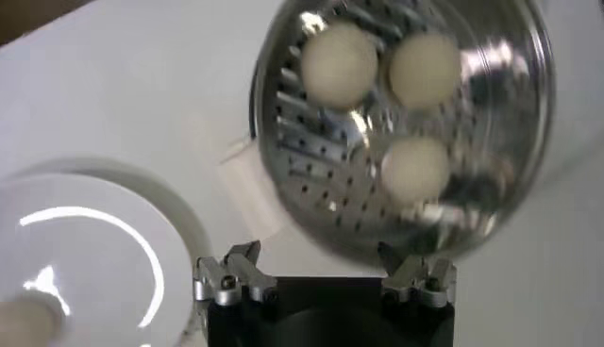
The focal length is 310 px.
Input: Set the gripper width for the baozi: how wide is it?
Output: ~2.9 in
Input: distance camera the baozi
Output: ~12.6 in
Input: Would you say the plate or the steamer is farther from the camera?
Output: the plate
